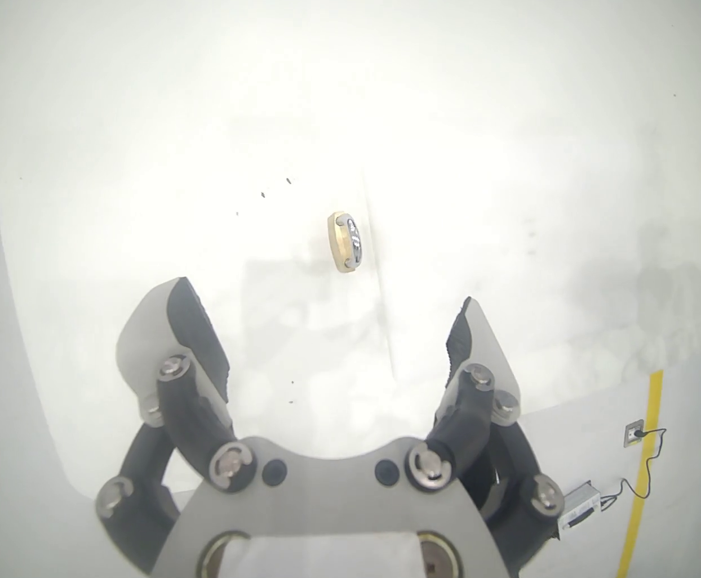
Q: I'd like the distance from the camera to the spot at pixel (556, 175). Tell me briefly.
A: Roughly 26.6cm from the viewpoint.
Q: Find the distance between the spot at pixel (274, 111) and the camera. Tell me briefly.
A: It's roughly 20.6cm from the lens.
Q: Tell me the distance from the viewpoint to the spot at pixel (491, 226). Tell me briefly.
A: Looks like 25.6cm.
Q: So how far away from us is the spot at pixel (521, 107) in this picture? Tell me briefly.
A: Estimated at 25.2cm.
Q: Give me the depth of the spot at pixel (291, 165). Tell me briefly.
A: Somewhere near 21.3cm.
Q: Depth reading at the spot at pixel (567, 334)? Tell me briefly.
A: 28.7cm from the camera.
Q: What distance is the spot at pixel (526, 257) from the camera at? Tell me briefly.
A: 26.7cm from the camera.
